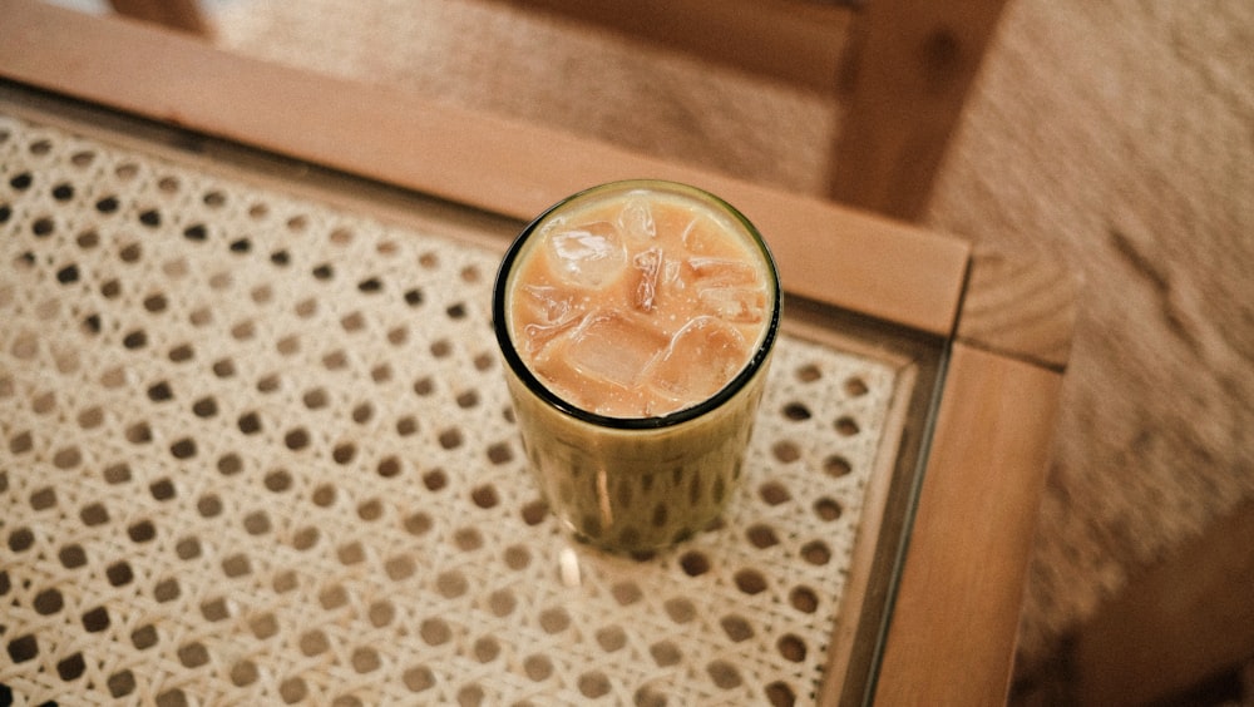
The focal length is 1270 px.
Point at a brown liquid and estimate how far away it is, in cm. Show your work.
Pixel: (640, 305)
Opposite edges: (509, 322), (765, 285)
Size in pixels = √((765 − 509)² + (322 − 285)²) = 259 px
Actual size ≈ 7.9 cm
Distance = focal length × actual size ÷ size in pixels = 1270 × 7.9 ÷ 259 = 38.7 cm
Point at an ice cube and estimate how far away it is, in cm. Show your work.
Pixel: (613, 349)
Opposite edges: (566, 349), (665, 347)
Size in pixels = √((665 − 566)² + (349 − 347)²) = 99 px
Actual size ≈ 3.0 cm
Distance = focal length × actual size ÷ size in pixels = 1270 × 3.0 ÷ 99 = 38.5 cm
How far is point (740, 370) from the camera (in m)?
0.37
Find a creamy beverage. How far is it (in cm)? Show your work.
Pixel: (636, 356)
Opposite edges: (631, 549), (641, 181)
Size in pixels = √((641 − 631)² + (549 − 181)²) = 368 px
Actual size ≈ 11.4 cm
Distance = focal length × actual size ÷ size in pixels = 1270 × 11.4 ÷ 368 = 39.3 cm
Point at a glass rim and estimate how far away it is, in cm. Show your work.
Pixel: (650, 420)
Opposite edges: (492, 317), (780, 307)
Size in pixels = √((780 − 492)² + (317 − 307)²) = 288 px
Actual size ≈ 8.4 cm
Distance = focal length × actual size ÷ size in pixels = 1270 × 8.4 ÷ 288 = 37.0 cm
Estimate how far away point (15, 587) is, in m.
0.43
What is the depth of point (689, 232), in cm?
40.2
